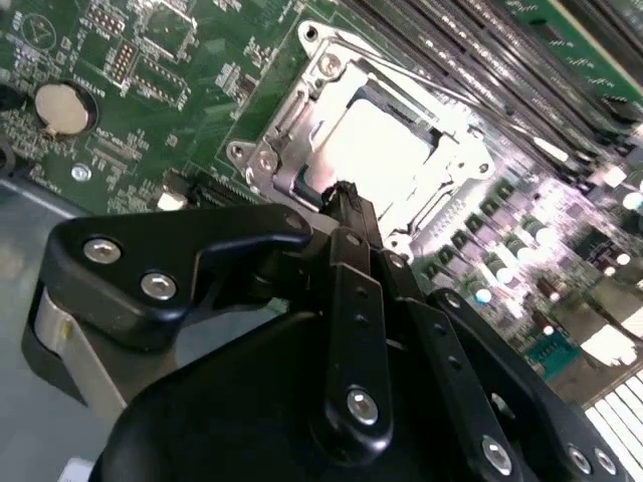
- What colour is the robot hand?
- The robot hand is mostly black, with silver screws.
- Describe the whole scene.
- A robotic hand with several jointed fingers reaches over a computer circuit board. Its fingertips are close to a shiny metal processor socket, with a row of long memory slots beyond it. A round coin-cell battery sits on the left side of the board, and bright light glares off the parts on the right.
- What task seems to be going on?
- Working on a computer's processor socket
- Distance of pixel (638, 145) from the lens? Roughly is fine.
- Pixel (638, 145) is at a depth of 16 cm.
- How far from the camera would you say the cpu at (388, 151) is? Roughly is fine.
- The scene depth at the cpu at (388, 151) is 17 cm.
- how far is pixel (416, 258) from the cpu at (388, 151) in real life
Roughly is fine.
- Measured point to point, the cpu at (388, 151) and pixel (416, 258) are 6 cm apart.
